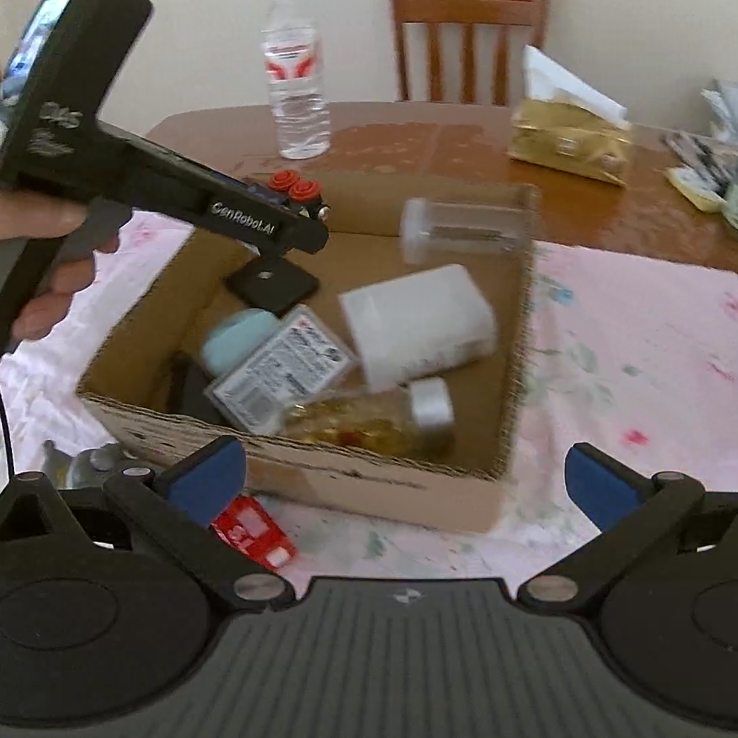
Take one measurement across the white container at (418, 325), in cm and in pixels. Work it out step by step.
True span ≈ 8.4 cm
Edge pixels: (353, 345), (487, 301)
Apparent span = √((487 − 353)² + (345 − 301)²) = 141 px
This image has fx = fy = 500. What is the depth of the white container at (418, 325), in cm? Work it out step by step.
Depth = focal length × true span / apparent span = 500 × 8.4 / 141 = 29.8 cm
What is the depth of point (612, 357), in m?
0.336
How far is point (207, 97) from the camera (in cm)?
135.6
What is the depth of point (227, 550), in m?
0.064
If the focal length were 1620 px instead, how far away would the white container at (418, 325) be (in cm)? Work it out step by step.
Depth = focal length × true span / apparent span = 1620 × 8.4 / 141 = 96.5 cm
